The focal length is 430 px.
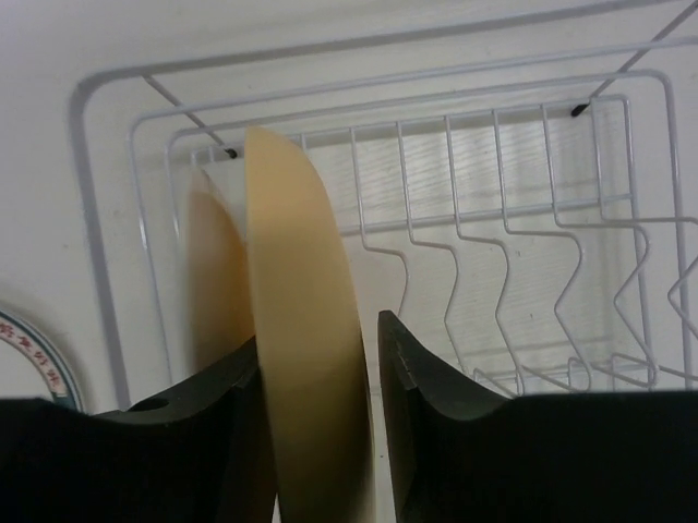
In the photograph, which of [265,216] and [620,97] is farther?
[620,97]

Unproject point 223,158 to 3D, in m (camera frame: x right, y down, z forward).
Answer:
(-0.087, -0.072, 0.292)

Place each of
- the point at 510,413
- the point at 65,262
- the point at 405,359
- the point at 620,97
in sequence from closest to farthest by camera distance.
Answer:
1. the point at 510,413
2. the point at 405,359
3. the point at 620,97
4. the point at 65,262

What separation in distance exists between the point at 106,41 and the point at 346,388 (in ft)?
0.992

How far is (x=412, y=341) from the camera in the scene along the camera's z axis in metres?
0.110

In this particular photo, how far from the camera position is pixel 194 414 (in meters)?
0.064

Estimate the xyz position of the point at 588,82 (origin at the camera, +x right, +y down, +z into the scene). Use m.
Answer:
(0.156, -0.120, 0.279)

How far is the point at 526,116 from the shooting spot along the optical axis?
28.2cm

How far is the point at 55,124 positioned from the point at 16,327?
142 mm

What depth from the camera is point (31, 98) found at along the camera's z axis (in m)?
0.292

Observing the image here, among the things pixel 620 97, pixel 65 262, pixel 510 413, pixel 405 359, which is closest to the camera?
pixel 510 413

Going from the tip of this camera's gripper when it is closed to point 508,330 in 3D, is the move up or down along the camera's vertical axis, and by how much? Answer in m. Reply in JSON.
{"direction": "down", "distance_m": 0.026}

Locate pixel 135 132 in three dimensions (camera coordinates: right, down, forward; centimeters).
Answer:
(-14.7, -9.0, 29.2)

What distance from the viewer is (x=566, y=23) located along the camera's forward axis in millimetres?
277

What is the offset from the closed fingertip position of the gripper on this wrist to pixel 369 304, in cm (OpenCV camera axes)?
(1.8, 0.8, 14.8)

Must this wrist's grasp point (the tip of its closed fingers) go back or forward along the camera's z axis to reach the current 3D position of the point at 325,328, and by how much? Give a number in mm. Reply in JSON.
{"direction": "back", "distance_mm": 41}

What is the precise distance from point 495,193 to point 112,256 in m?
0.267

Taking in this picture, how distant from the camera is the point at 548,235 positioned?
0.289 m

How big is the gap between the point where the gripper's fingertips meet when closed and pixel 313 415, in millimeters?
51

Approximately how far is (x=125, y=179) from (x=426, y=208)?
0.207 metres

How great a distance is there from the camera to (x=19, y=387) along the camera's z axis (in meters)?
0.301

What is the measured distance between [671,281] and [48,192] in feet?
1.419

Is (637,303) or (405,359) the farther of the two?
(637,303)

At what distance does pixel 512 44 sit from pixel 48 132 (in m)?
0.319

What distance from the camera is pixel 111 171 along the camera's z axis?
295mm

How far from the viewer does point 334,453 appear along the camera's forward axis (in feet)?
0.338
